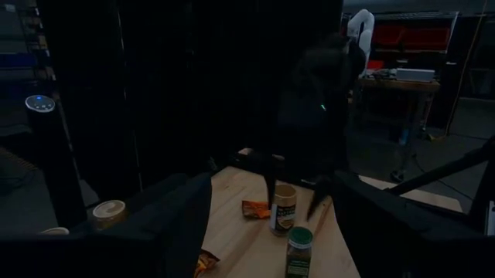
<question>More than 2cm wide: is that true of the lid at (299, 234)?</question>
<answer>Yes</answer>
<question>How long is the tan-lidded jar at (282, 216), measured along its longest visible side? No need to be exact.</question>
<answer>About 12cm</answer>
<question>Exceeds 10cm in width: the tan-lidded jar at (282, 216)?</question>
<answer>No</answer>
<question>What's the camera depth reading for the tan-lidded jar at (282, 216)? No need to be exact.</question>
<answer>About 58cm</answer>
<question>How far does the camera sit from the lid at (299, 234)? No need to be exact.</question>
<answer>About 45cm</answer>
